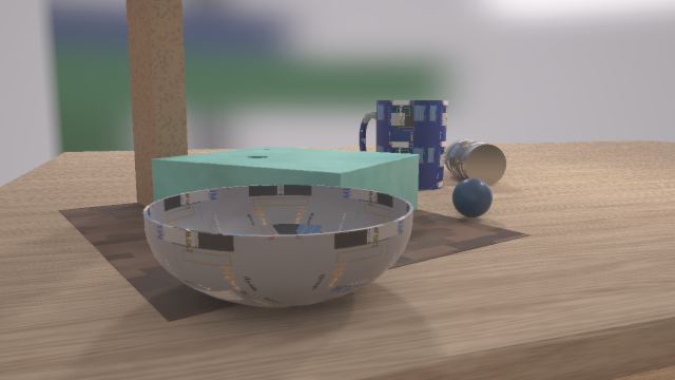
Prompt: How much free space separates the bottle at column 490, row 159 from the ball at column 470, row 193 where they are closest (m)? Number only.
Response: 0.200

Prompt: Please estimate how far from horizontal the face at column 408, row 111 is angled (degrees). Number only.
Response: 90

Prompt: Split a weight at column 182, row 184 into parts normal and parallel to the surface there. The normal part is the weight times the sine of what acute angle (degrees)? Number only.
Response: 0

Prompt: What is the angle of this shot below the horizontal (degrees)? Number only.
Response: 9

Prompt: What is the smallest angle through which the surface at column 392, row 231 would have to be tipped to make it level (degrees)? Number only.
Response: 88

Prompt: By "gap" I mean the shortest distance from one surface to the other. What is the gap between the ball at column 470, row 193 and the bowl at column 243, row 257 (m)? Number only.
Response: 0.172

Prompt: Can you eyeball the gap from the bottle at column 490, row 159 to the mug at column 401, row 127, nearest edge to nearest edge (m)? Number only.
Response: 0.031

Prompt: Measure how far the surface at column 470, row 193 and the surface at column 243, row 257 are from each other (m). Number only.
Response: 0.320

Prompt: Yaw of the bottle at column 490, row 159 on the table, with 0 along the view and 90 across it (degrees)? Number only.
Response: 4

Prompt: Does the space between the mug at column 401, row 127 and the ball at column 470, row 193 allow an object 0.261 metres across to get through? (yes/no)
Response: No

